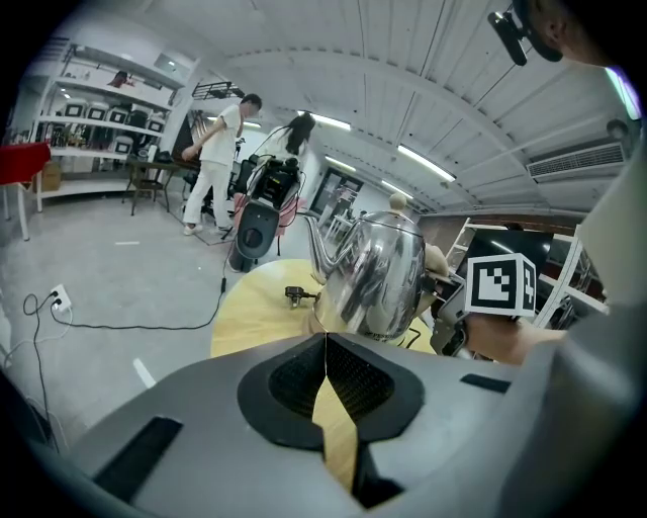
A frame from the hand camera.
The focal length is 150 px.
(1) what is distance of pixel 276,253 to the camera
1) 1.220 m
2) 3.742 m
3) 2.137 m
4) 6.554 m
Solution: 3)
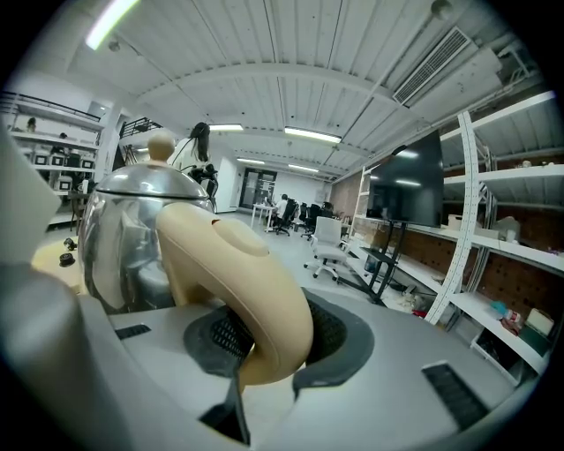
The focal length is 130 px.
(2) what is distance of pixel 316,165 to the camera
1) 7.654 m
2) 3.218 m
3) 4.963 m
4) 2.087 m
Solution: 3)
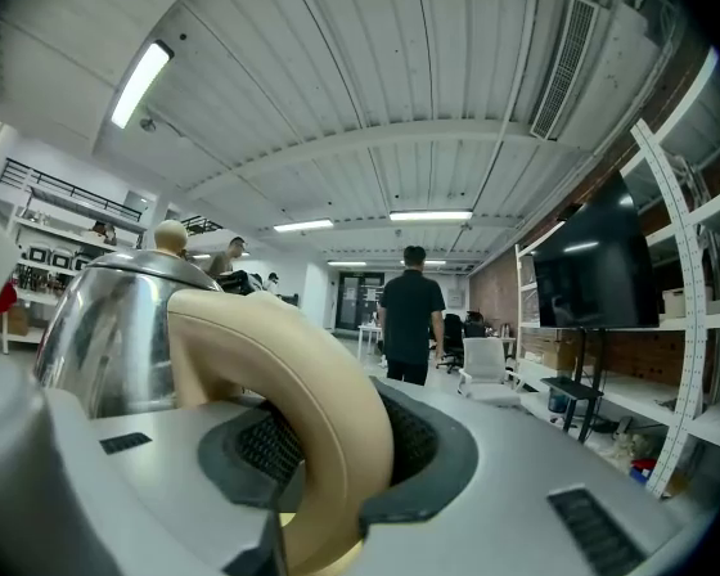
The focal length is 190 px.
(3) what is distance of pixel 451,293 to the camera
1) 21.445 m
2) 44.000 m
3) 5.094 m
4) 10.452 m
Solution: 3)
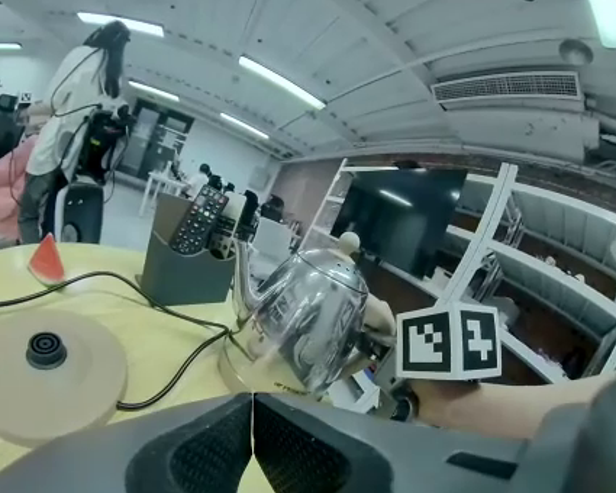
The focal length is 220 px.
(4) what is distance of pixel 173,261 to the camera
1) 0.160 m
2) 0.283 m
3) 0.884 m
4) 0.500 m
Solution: 2)
